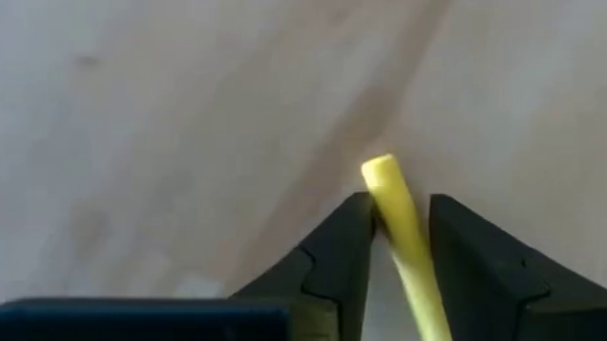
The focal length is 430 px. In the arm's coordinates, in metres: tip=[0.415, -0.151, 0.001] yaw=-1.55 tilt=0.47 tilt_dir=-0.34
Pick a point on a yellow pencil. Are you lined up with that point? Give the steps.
Yellow pencil: at (389, 185)
Spot straight below the gripper: (405, 217)
Gap right in the image ≈ -0.007 m
Gap up in the image ≈ 0.008 m
Image right, in the arm's axes = (cos(yaw), sin(yaw)) = (cos(-1.55), sin(-1.55)) = (0.021, -1.000)
Image up, in the arm's axes = (-sin(yaw), cos(yaw)) = (1.000, 0.021)
Move = gap right · image right + gap up · image up = -0.007 · (0.021, -1.000) + 0.008 · (1.000, 0.021) = (0.008, 0.007) m
Target = tip + move = (0.415, -0.151) + (0.008, 0.007) = (0.423, -0.144) m
Length of the move = √(0.008² + 0.007²) = 0.011 m
Lined up (within 0.02 m)? 0.011 < 0.02, so yes
